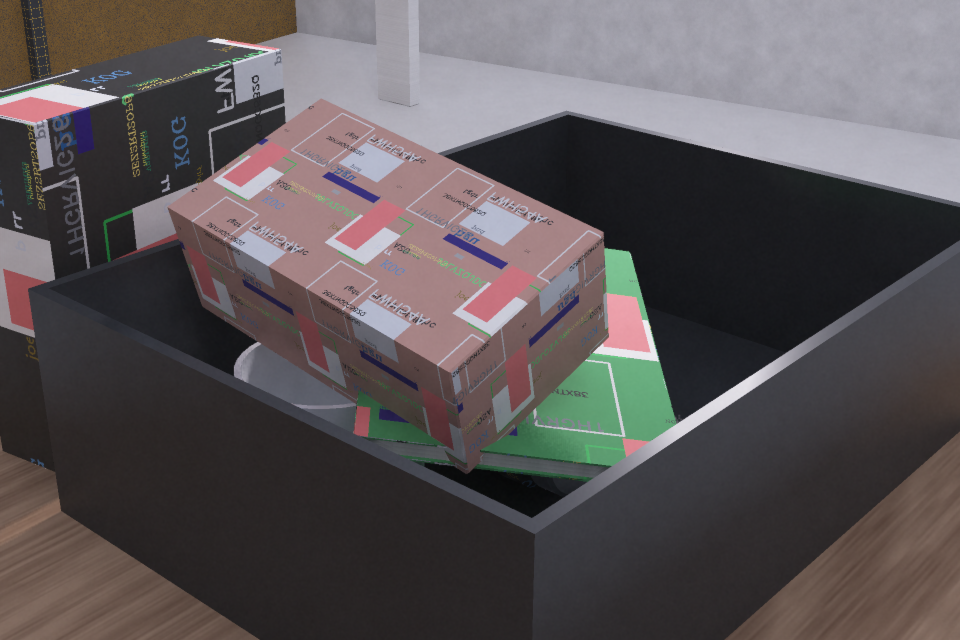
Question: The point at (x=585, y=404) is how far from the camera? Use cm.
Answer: Roughly 59.7 cm.

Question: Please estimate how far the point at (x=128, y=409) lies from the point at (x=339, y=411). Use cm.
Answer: It's about 9.2 cm.

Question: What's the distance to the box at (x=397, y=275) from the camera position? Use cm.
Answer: Around 55.1 cm.

